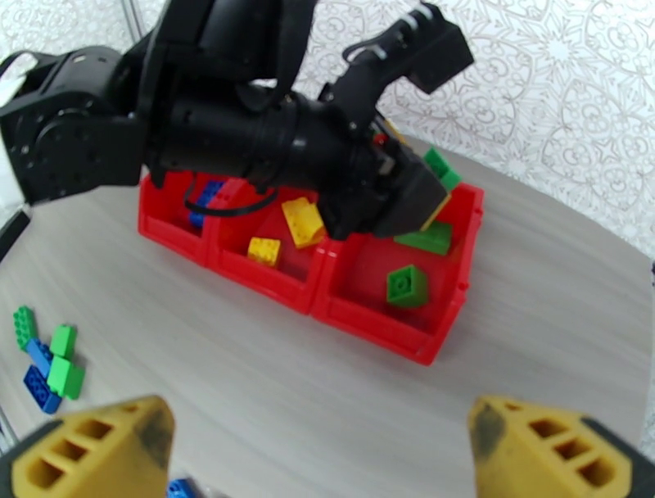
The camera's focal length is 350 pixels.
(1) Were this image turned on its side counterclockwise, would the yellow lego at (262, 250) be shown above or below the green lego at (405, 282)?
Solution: below
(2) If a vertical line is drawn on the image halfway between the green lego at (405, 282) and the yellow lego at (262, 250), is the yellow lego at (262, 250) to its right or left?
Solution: left
